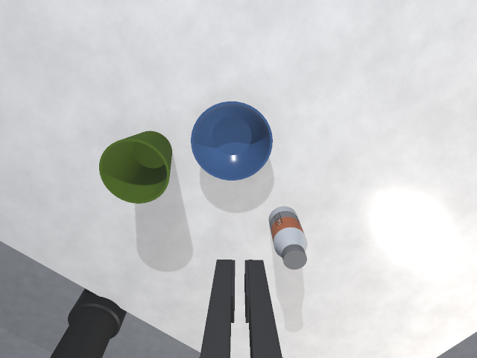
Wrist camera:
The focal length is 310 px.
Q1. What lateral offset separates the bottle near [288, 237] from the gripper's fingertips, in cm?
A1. right by 6.6 centimetres

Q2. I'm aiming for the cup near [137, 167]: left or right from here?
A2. left

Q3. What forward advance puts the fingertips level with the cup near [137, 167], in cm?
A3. 28.7 centimetres

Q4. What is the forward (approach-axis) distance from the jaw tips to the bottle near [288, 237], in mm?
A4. 230 millimetres

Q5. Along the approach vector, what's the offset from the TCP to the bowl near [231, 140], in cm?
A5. 29.9 centimetres

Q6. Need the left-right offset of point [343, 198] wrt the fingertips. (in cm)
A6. right by 16.1 centimetres

